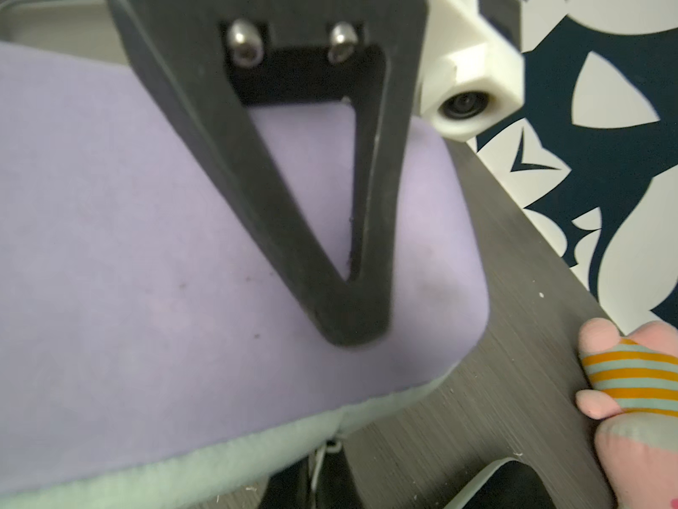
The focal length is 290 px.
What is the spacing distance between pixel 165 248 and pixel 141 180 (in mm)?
16

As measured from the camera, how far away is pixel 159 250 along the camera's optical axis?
0.062m

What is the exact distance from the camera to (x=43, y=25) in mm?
231

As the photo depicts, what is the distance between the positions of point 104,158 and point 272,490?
8.2 centimetres

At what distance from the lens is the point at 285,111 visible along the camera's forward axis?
0.076 metres

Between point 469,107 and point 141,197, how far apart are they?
120 mm

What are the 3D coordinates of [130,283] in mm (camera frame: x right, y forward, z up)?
(-46, 59, -6)

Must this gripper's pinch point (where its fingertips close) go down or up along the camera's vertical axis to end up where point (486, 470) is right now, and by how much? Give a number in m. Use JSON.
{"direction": "down", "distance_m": 0.125}

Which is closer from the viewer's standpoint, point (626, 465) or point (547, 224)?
point (626, 465)

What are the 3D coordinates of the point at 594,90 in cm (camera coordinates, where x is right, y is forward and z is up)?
(34.9, 41.6, 20.9)

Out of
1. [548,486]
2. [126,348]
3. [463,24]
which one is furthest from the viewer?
[548,486]

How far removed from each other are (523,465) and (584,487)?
0.333 ft

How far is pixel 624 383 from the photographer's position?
322mm

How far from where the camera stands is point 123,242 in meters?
0.060

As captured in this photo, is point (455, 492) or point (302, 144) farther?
point (455, 492)

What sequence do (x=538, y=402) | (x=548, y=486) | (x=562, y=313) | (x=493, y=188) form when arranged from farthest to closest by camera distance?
(x=493, y=188)
(x=562, y=313)
(x=538, y=402)
(x=548, y=486)

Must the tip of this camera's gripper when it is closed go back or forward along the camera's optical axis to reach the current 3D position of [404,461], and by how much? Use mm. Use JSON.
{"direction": "forward", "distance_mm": 143}

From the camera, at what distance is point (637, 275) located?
46.6cm

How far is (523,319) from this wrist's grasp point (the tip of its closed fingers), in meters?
0.353

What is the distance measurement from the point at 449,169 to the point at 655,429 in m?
0.381

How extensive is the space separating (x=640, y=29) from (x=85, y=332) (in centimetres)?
58.3

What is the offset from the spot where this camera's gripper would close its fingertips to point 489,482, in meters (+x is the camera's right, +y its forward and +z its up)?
(0.130, 0.150, -0.126)

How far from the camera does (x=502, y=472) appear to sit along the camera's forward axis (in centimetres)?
25.0

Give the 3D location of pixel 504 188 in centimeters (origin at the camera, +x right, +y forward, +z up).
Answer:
(26.9, 48.5, 9.9)

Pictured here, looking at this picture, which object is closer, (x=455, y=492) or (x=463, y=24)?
(x=463, y=24)

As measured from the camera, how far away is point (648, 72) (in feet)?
1.242

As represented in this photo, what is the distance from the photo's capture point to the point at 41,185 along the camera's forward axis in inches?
2.27
